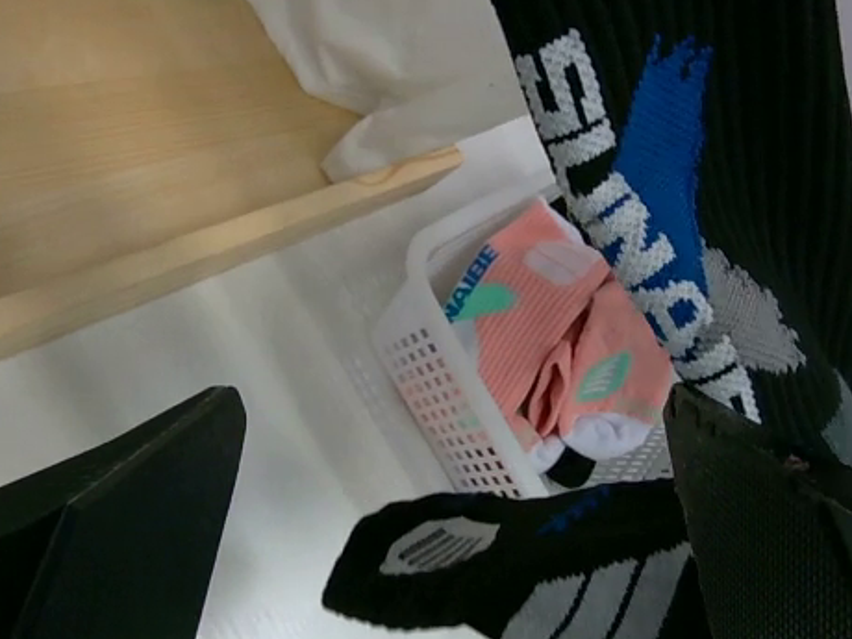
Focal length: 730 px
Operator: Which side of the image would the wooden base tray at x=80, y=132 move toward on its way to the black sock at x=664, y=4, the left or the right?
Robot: right
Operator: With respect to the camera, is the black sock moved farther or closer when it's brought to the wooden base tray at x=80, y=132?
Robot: farther
